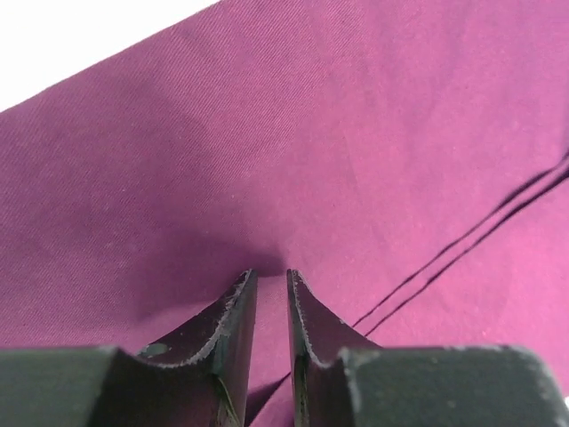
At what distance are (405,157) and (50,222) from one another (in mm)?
138

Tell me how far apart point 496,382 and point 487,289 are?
0.781 feet

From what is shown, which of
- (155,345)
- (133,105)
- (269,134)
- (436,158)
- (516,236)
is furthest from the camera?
(516,236)

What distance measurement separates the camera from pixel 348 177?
14.6cm

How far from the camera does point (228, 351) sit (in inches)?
2.84

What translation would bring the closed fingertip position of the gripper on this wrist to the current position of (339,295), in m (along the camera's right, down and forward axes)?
(0.033, 0.016, 0.029)

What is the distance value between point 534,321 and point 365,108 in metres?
0.270

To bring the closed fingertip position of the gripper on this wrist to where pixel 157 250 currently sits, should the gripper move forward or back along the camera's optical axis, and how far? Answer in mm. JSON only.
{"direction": "back", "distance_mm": 23}

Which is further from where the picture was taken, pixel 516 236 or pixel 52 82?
pixel 516 236

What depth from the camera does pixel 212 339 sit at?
78 mm

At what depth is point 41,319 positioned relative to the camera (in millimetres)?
119

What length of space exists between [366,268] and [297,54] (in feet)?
0.354

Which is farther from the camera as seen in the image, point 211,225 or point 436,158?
point 436,158

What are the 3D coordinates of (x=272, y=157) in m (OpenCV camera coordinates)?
(-0.007, -0.022, 0.128)

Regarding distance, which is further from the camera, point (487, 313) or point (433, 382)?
point (487, 313)

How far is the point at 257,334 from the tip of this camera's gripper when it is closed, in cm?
3.8

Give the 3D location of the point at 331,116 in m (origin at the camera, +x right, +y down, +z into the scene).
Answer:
(0.015, -0.038, 0.130)

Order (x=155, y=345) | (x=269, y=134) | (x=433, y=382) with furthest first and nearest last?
(x=269, y=134), (x=155, y=345), (x=433, y=382)

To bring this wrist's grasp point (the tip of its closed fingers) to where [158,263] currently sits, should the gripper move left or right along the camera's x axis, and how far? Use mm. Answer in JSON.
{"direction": "left", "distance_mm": 40}

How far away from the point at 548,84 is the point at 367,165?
10.7cm

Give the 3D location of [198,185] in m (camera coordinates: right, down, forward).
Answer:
(-0.032, -0.011, 0.121)

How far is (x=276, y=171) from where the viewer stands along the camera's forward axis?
13.1 cm

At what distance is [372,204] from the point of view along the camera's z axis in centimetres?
15.9

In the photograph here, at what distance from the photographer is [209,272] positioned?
139 millimetres

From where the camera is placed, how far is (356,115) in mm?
135

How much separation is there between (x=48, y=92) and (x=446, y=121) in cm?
14.9

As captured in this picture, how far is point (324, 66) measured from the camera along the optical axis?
120 mm
